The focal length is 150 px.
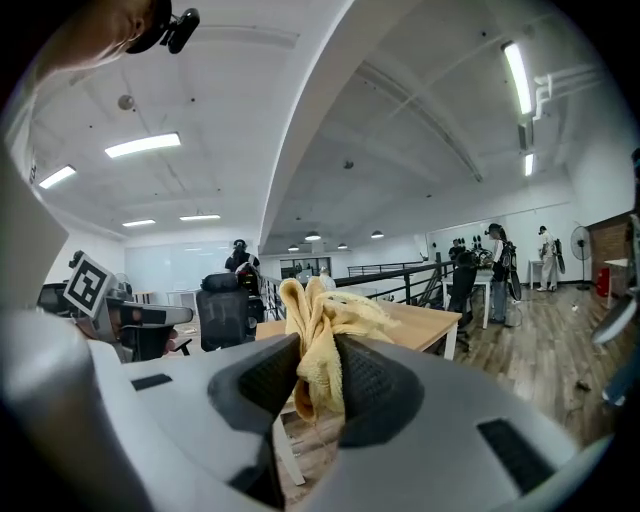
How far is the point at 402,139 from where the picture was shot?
7.576 feet

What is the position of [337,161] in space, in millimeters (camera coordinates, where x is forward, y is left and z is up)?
(3030, -395, 2176)

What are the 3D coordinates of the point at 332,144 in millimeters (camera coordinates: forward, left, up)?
(2540, -247, 2234)

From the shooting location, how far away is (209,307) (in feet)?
3.789

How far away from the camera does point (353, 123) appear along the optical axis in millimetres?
2039

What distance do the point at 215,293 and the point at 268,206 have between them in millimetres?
1510

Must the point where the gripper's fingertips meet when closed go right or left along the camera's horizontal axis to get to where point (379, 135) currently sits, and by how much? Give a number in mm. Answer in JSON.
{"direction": "right", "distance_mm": 1131}

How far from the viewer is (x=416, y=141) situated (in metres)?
2.294

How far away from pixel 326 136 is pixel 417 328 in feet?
10.228

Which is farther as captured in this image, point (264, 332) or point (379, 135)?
point (379, 135)

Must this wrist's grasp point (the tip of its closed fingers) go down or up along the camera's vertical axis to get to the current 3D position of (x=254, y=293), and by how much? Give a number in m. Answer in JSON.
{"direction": "down", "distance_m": 0.377}

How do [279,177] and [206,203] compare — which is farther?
[206,203]

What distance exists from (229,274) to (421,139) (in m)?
3.940

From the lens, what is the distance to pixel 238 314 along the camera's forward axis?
1.199 metres

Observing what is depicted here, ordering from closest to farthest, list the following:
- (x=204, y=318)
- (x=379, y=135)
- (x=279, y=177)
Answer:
(x=204, y=318) → (x=279, y=177) → (x=379, y=135)

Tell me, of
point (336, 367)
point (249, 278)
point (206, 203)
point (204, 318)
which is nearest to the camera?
point (336, 367)

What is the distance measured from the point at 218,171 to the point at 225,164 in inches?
13.00

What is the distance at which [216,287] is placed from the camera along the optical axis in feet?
4.027

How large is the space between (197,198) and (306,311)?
5545mm

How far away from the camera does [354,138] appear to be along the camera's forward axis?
7.824ft

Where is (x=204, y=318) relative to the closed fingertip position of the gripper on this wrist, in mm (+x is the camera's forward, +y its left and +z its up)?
(1002, 1023, -482)

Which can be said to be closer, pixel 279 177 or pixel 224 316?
pixel 224 316

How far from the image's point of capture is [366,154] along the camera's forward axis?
2.810 m

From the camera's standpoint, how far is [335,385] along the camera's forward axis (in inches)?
3.77

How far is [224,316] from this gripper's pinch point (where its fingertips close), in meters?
1.424

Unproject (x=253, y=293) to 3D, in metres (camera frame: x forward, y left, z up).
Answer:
(1.753, 0.817, -0.429)

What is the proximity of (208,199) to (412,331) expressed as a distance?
560.4cm
